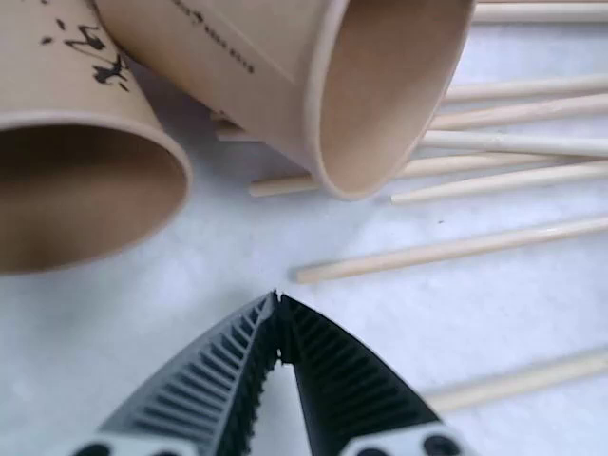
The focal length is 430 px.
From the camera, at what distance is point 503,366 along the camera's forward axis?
0.439 ft

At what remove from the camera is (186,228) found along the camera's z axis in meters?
0.156

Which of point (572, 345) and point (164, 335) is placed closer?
point (572, 345)

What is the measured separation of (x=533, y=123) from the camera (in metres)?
0.143

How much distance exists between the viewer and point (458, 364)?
0.136 metres

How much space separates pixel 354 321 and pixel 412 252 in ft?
0.098

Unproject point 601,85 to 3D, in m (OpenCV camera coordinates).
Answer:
(0.095, -0.046, 0.137)

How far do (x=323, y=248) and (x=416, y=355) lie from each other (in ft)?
0.151

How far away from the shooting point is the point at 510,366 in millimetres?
133

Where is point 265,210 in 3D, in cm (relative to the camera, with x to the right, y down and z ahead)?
(-1.4, -0.7, 15.3)

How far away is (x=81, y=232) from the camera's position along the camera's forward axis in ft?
0.501

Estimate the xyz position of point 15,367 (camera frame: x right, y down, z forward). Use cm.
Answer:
(-10.5, 5.0, 15.5)

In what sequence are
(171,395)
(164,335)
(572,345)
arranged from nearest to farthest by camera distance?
(171,395) → (572,345) → (164,335)

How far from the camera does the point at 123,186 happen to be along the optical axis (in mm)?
153

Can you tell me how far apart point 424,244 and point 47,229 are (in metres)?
0.131

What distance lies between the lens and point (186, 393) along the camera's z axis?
87mm

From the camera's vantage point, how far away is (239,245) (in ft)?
0.501

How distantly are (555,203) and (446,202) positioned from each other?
1.32 inches

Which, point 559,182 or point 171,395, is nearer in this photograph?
point 171,395

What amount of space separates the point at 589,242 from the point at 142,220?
147mm

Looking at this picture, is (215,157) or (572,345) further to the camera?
(215,157)

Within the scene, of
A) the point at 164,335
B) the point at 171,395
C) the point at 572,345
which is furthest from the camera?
the point at 164,335
